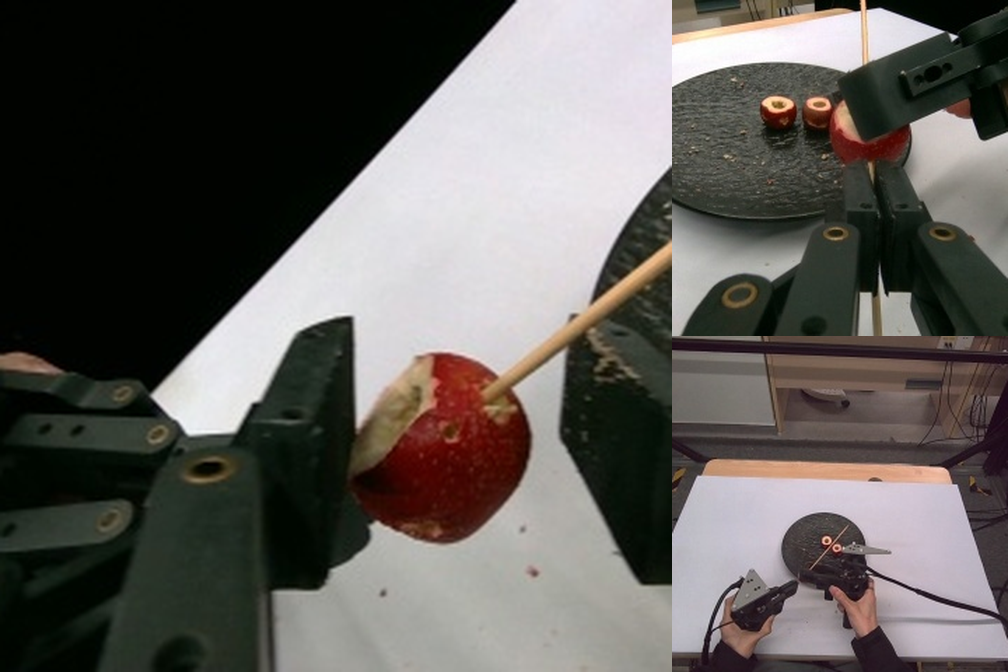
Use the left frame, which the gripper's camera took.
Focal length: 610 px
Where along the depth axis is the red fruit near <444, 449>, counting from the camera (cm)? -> Approx. 8.6cm.
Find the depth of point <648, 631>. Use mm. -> Approx. 141mm.
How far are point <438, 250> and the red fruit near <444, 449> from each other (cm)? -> Approx. 25.1cm.
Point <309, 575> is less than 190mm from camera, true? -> Yes.
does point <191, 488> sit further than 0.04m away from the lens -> Yes.
